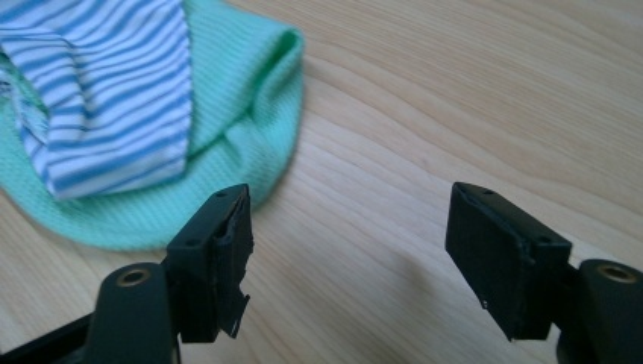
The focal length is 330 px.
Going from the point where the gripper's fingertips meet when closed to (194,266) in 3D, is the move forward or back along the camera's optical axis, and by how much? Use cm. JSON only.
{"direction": "back", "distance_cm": 4.9}

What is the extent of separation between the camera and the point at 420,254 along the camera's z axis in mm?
122

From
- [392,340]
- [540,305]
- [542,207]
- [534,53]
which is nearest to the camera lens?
[540,305]

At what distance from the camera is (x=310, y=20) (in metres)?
0.19

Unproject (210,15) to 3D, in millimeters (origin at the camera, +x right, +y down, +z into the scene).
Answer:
(-51, -76, 151)

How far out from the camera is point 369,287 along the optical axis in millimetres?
117

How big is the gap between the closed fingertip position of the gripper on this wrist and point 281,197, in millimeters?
33

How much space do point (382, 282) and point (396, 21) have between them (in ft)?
0.47

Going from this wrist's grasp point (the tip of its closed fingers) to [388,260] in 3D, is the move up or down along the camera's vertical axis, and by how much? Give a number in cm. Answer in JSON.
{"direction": "down", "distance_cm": 2.2}

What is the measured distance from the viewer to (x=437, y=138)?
14.6 cm

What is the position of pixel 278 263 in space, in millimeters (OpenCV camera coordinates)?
(-16, 30, 122)

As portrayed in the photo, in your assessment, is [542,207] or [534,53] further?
[534,53]

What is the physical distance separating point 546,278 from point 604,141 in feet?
0.39

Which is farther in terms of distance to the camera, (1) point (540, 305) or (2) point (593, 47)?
(2) point (593, 47)

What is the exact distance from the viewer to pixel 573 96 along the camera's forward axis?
0.15 meters

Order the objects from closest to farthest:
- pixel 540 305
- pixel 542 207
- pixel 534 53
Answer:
pixel 540 305 → pixel 542 207 → pixel 534 53

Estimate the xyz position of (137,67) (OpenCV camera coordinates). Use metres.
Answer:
(-0.082, -0.051, 0.147)

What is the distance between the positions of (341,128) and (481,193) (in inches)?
3.08

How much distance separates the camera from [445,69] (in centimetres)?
16.6

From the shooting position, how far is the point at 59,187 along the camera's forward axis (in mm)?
118

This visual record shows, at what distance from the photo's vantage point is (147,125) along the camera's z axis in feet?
0.44

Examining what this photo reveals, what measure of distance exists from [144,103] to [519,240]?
0.14 meters

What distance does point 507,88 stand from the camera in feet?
0.52

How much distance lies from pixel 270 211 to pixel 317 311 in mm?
42

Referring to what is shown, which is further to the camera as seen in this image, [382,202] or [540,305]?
[382,202]

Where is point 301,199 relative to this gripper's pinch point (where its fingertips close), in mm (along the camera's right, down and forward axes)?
(-17, 1, 22)

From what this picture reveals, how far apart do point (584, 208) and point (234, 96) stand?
0.483 feet
